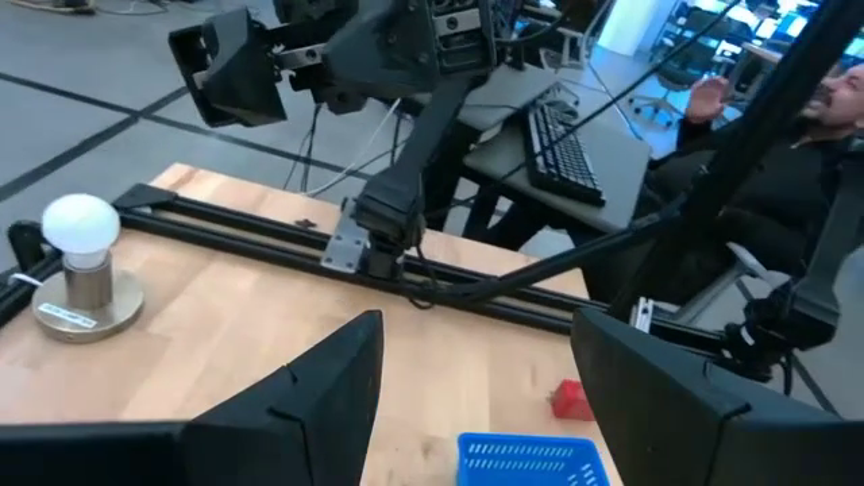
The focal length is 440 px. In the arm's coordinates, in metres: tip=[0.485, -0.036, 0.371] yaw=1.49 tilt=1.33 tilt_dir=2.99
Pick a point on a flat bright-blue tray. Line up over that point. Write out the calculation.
Flat bright-blue tray: at (525, 458)
Where the gripper would land: below the picture
Gap right in the picture: about 0.178 m
Gap up in the picture: about 0.176 m
Picture right, in the arm's axes = (cos(yaw), sin(yaw)) = (cos(1.49), sin(1.49)) = (0.081, 0.997)
Picture up, in the arm's axes = (-sin(yaw), cos(yaw)) = (-0.997, 0.081)
Move = gap right * picture right + gap up * picture up = 0.178 * (0.081, 0.997) + 0.176 * (-0.997, 0.081) = (-0.161, 0.192) m
New position = tip + move = (0.485, -0.036) + (-0.161, 0.192) = (0.324, 0.156) m
Distance to move = sqrt((-0.161)^2 + 0.192^2) = 0.251 m
Already lined up (within 0.02 m)? 0.251 >= 0.02, so no
